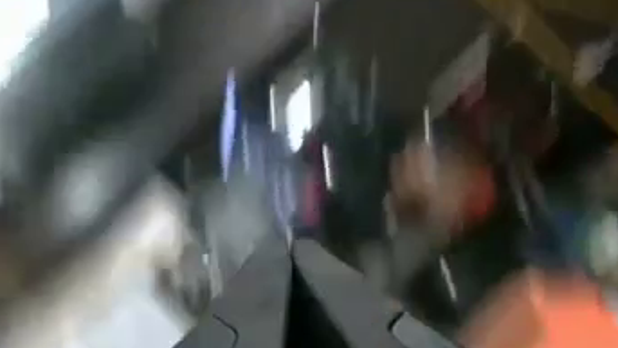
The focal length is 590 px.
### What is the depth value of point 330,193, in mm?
Approximately 3187 mm.

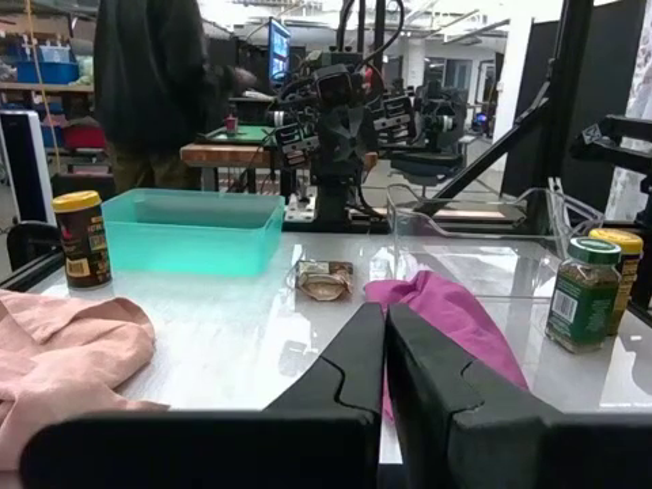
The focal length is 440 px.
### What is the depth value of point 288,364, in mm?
Approximately 404 mm.

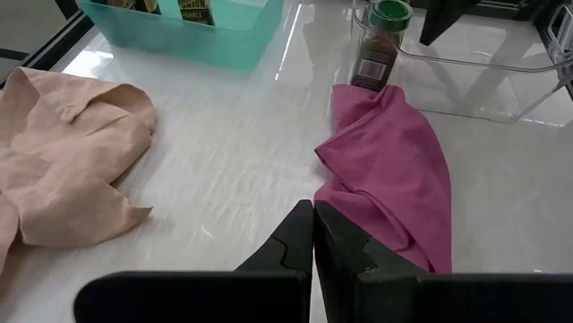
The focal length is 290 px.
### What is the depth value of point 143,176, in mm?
Approximately 315 mm.

